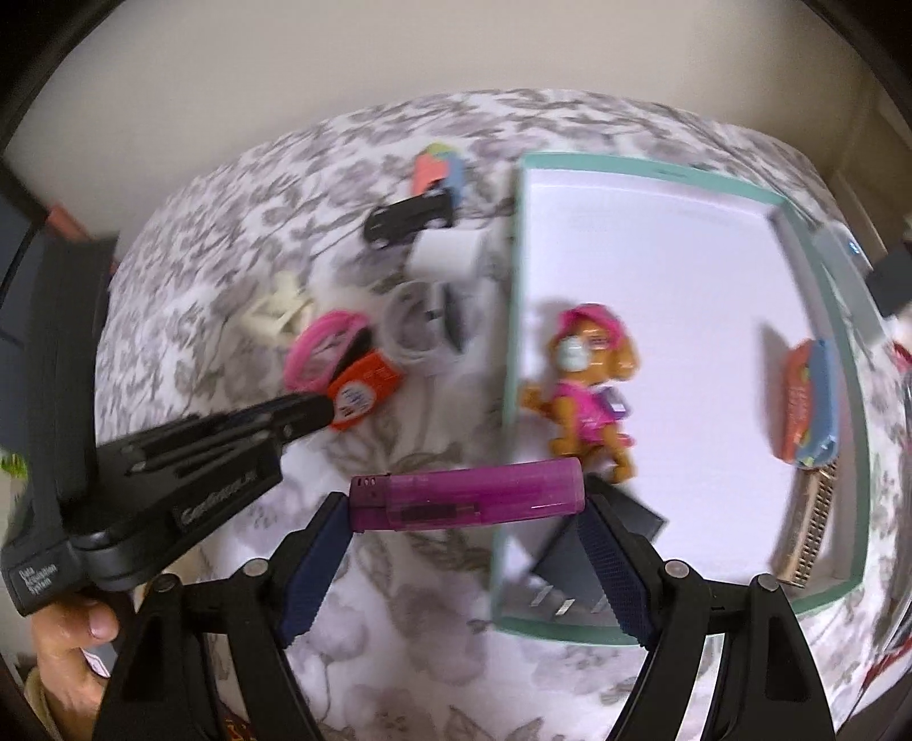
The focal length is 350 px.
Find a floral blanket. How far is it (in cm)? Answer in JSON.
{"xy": [403, 654], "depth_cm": 15.5}
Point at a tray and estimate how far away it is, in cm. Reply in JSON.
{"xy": [711, 268], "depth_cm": 18.1}
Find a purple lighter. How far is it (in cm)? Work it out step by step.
Position in the image: (438, 500)
Endpoints: (463, 469), (468, 525)
Apparent size = √((468 − 463)² + (525 − 469)²) = 56 px
Actual size ≈ 1.8 cm
Depth = focal length × actual size ÷ apparent size = 350 × 1.8 ÷ 56 = 11.2 cm
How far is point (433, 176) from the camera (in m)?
0.236
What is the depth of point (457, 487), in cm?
10.9
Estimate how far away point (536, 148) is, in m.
0.249
